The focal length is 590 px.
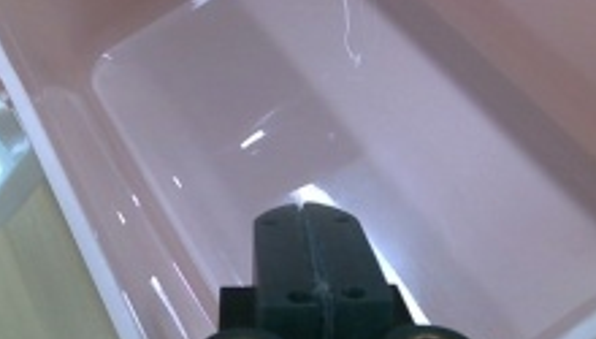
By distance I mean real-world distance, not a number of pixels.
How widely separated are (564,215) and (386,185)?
0.206 feet

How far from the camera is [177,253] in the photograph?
0.730 ft

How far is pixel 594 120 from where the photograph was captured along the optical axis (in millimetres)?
228

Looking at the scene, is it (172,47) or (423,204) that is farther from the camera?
(172,47)

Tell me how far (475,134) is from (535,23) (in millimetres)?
48

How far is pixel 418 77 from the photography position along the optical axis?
0.815 feet

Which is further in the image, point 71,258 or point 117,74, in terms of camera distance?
point 117,74

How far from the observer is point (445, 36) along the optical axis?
257mm

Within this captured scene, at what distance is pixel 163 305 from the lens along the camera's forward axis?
0.21m

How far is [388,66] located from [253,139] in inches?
2.52

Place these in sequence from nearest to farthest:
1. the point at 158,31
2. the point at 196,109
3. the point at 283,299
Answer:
the point at 283,299
the point at 196,109
the point at 158,31

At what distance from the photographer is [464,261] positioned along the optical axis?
8.29 inches

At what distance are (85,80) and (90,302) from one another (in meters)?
0.10

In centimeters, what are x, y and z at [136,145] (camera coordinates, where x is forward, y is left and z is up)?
(24.8, 6.9, 1.0)

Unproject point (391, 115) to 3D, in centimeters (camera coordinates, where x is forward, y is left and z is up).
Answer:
(24.1, -3.7, 2.1)

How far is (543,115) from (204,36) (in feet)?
0.48

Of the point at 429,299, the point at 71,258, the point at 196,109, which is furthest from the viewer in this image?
the point at 196,109

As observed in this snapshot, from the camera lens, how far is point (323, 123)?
0.24m

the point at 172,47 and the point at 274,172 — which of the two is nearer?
the point at 274,172

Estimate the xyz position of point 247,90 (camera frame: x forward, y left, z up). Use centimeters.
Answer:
(25.4, 2.2, 3.3)

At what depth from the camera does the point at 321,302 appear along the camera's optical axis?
0.266ft

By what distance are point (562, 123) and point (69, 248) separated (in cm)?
19.8

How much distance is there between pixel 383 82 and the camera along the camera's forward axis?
249 mm
